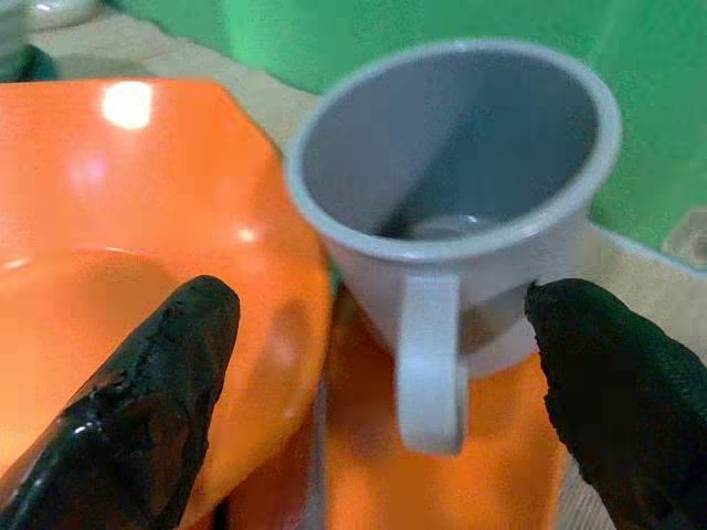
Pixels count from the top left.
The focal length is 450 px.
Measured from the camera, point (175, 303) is 8.2 cm away.
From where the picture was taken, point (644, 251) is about 19.6 cm away.
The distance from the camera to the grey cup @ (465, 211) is 18.7 cm.
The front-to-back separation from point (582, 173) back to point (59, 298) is 9.0 cm.
